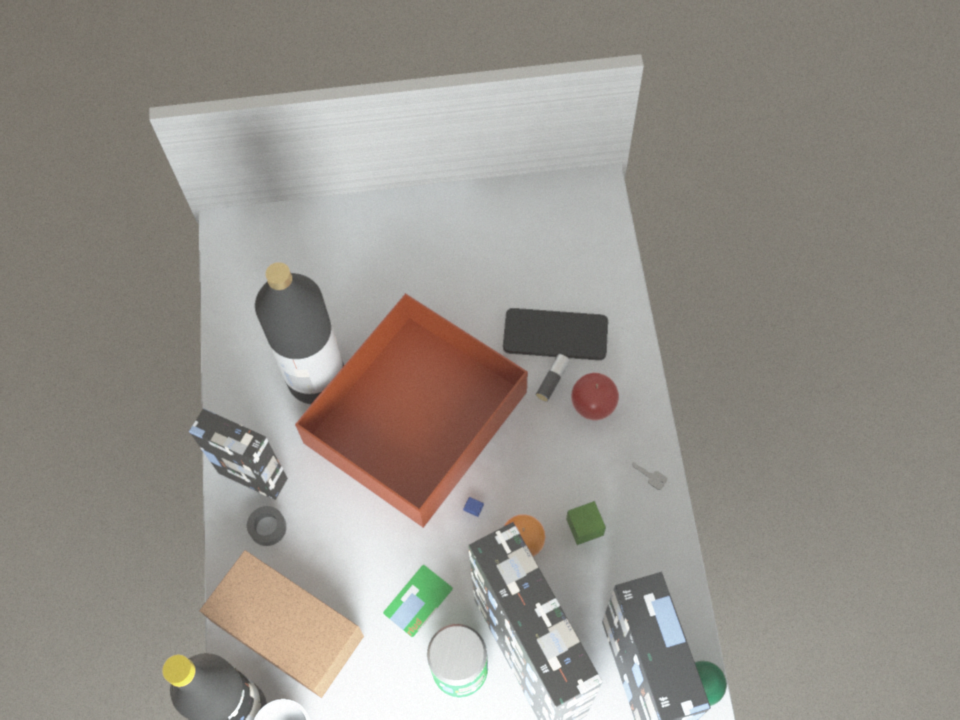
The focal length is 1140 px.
**Question:** Could you figure out which of the bottle @ [211, 689] and the spot at [272, 558] is farther away?
a: the spot at [272, 558] b: the bottle @ [211, 689]
**Answer:** a

**Question:** Need depth of the box @ [531, 627] from the camera.
a: 0.82 metres b: 1.24 metres c: 1.87 metres d: 2.83 metres
**Answer:** b

**Question:** what is distance between the bottle @ [211, 689] and the box @ [531, 627]
a: 0.36 metres b: 0.79 metres c: 1.70 metres d: 0.17 metres
**Answer:** a

